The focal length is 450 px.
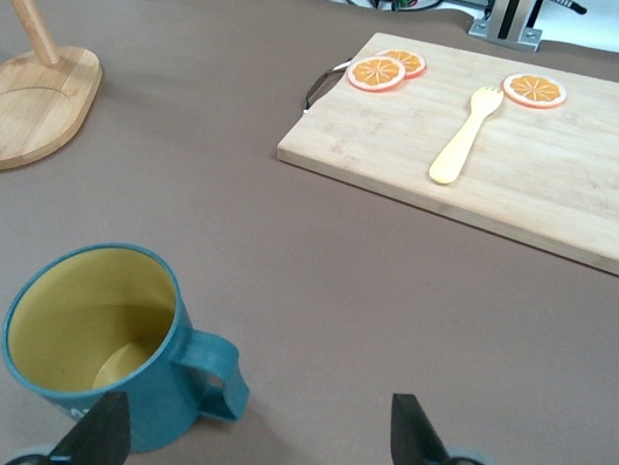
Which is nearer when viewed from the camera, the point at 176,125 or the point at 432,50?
the point at 176,125

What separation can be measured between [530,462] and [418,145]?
0.848 feet

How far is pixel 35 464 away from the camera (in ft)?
0.342

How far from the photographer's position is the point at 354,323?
30.9 cm

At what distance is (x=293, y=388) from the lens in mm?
279

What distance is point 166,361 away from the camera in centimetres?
19.7

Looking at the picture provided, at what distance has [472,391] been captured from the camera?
0.912ft

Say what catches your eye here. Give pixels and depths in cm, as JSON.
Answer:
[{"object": "cup", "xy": [103, 342], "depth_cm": 27.7}]

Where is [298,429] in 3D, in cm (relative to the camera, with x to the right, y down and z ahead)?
(-0.7, 11.6, 26.3)

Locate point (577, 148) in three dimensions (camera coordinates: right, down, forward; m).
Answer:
(0.232, -0.072, 0.403)

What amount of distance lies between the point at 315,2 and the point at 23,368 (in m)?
0.597

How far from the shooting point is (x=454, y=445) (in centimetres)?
25.7

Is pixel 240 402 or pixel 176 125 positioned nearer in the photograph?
pixel 240 402

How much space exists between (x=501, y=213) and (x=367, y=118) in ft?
0.504

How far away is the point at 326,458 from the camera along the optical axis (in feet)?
0.827

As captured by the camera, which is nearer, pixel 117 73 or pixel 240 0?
pixel 117 73

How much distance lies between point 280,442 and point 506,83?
1.309ft

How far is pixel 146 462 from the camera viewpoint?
0.250 metres
